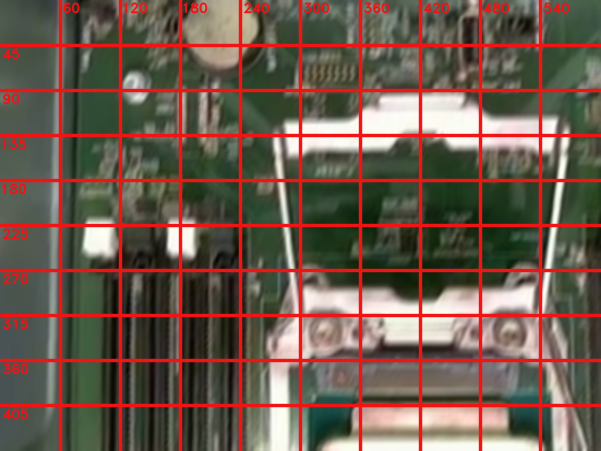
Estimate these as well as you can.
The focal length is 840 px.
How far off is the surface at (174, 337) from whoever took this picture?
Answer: 8.8 inches
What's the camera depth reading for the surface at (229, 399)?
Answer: 8.7 inches
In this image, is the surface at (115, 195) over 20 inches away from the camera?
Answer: no
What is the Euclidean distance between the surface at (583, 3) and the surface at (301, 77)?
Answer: 3.0 inches
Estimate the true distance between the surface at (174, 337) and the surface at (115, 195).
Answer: 1.6 inches
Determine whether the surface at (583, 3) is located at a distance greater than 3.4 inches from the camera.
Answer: yes
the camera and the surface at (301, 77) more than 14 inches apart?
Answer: no
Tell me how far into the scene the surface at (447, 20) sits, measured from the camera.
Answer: 8.5 inches
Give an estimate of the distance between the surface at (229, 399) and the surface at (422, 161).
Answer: 3.1 inches
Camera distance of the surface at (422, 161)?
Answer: 8.6 inches
